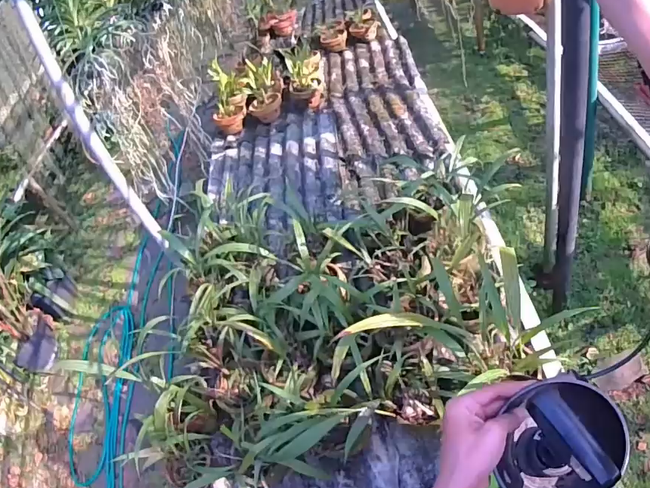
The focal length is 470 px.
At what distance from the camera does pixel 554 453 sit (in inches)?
15.69

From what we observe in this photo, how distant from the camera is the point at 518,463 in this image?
1.371 feet

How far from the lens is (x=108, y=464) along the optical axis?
5.543 feet

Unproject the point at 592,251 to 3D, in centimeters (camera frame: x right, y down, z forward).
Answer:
(108.4, 3.0, 168.2)

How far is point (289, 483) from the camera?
0.948 meters

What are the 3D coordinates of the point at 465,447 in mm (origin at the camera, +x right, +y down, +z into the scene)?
(118, 186, 381)

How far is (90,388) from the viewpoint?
6.667 feet

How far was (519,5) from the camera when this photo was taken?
0.915m

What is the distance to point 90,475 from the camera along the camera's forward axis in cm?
168.4

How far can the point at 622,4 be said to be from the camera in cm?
27.8

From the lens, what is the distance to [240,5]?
2.395 meters
